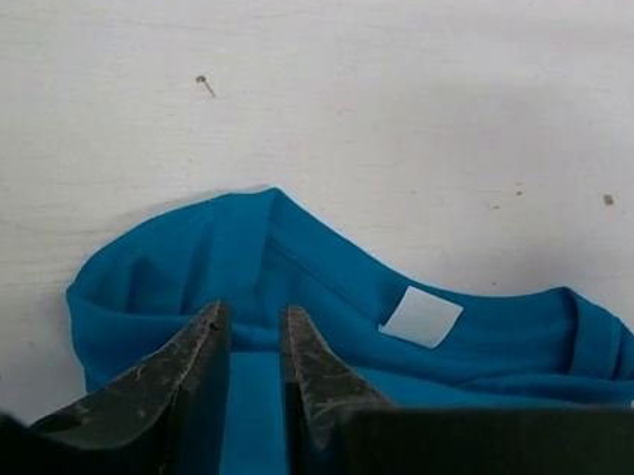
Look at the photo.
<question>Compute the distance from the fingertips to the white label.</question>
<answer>10.8 centimeters in a straight line.</answer>
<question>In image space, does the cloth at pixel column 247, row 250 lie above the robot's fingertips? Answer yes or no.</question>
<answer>Yes.</answer>
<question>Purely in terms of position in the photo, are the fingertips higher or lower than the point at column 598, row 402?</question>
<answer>The fingertips are higher in the photo.</answer>
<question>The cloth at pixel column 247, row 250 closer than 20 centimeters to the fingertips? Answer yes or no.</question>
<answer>yes</answer>
